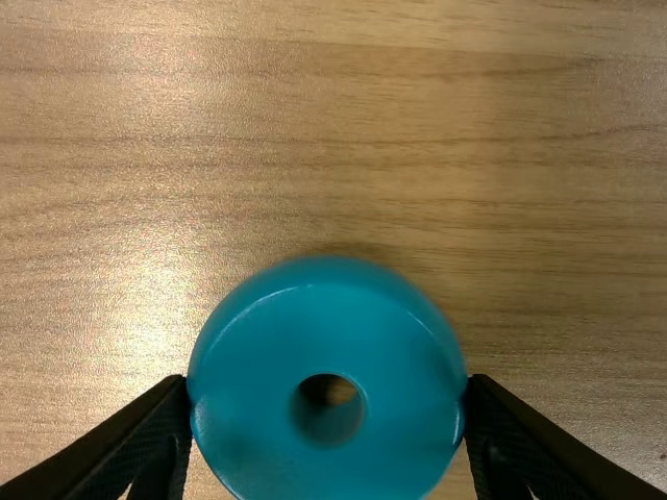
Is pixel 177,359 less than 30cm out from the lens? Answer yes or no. yes
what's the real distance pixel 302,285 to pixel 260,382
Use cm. approximately 2.2cm
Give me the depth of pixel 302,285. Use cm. approximately 8.2cm
